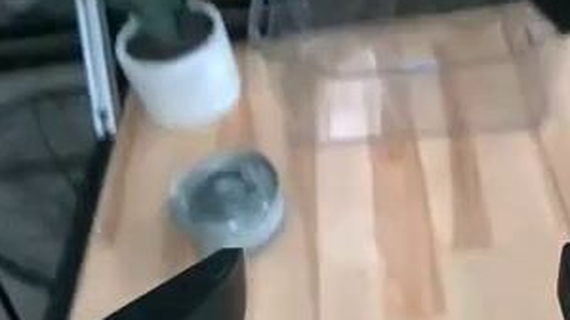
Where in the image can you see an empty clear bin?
(405,63)

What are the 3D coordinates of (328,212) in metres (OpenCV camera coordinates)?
(0.035, 0.041, 0.482)

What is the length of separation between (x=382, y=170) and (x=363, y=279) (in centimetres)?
9.9

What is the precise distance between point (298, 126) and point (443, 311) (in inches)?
8.34

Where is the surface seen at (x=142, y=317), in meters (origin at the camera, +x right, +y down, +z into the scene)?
(-0.018, 0.020, 0.080)

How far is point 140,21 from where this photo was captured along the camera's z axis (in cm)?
53.6

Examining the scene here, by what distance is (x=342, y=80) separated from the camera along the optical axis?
1.847ft

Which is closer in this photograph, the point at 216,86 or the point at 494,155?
the point at 494,155

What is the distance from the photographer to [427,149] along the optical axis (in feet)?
1.643

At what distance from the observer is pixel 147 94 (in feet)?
1.826

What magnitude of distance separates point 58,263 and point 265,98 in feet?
0.736

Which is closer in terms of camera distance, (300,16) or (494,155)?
(494,155)

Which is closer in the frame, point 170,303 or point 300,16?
point 170,303

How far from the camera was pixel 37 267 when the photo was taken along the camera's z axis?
130.7 cm

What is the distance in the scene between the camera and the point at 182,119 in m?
0.569

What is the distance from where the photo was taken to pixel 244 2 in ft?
2.165

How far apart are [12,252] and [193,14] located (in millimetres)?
925

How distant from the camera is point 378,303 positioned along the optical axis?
423mm
